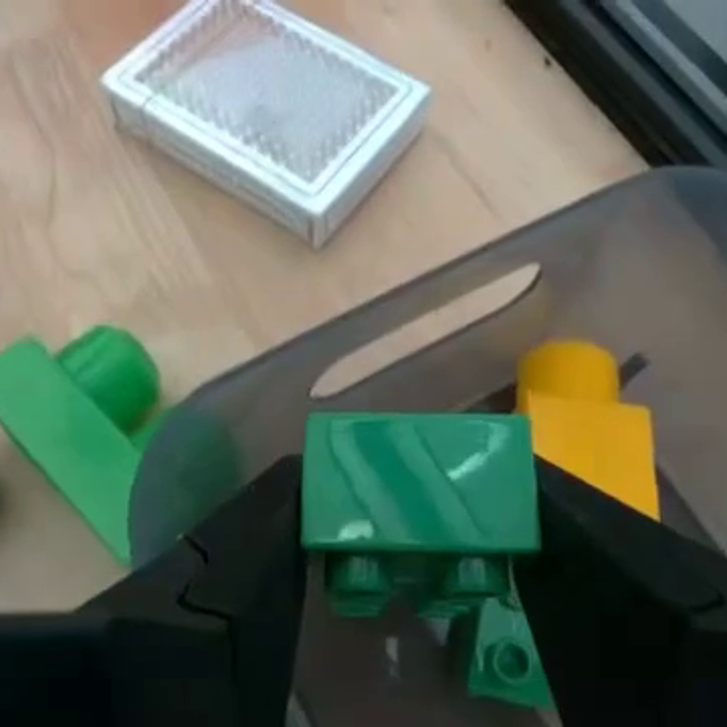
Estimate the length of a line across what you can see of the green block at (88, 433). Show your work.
Actual span ~ 3.8 cm
Opposite edges: (44, 472), (157, 374)
Span in pixels = sqrt((157 - 44)**2 + (472 - 374)**2) = 150 px
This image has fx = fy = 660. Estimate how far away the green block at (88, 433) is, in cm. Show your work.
Depth = focal length * actual span / span in pixels = 660 * 3.8 / 150 = 16.7 cm
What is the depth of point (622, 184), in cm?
12.8
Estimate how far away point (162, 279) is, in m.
0.208
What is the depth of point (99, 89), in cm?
23.8
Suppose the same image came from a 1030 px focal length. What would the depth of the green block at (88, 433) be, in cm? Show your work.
Depth = focal length * actual span / span in pixels = 1030 * 3.8 / 150 = 26.1 cm
